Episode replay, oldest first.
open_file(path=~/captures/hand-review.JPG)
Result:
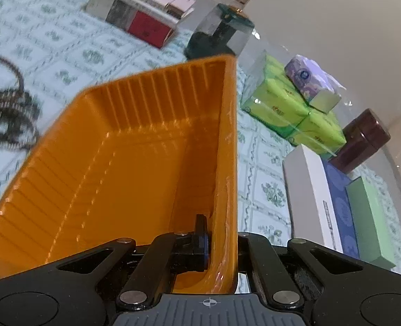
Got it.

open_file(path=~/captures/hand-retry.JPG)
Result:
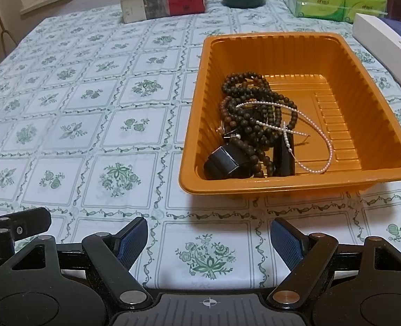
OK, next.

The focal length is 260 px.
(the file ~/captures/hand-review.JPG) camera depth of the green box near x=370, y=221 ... 38.5 centimeters
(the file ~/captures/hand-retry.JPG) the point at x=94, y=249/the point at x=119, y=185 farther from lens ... the point at x=119, y=185
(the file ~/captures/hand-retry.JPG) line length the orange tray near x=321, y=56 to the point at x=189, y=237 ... 31.0 centimeters
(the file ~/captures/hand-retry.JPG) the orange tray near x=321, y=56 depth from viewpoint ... 33.3 centimeters
